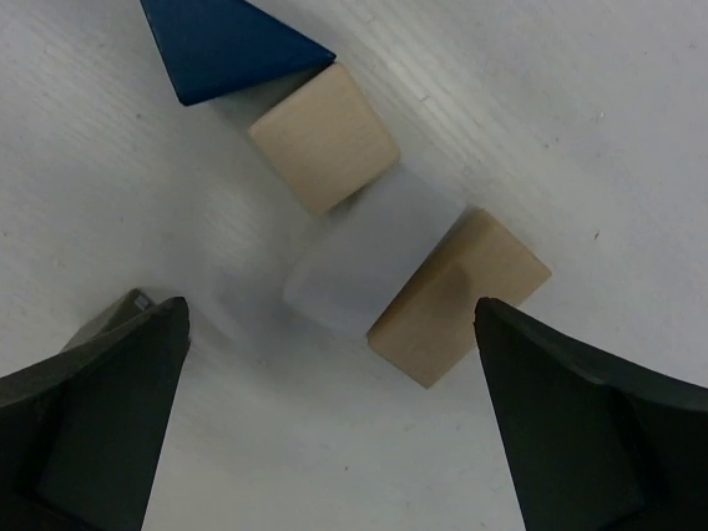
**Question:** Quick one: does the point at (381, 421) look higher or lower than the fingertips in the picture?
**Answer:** lower

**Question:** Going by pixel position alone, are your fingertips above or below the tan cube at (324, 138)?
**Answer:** below

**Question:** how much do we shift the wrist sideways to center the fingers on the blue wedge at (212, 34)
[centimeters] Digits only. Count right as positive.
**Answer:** -2.8

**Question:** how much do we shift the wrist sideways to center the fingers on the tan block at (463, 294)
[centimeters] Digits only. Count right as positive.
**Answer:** +3.7

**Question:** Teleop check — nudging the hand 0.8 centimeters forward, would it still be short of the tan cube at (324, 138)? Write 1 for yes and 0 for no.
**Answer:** 1

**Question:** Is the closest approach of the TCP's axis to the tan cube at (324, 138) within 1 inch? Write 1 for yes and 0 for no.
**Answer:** 0

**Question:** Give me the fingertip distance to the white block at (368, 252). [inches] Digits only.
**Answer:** 0.7

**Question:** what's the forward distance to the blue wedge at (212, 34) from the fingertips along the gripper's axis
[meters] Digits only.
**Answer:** 0.026

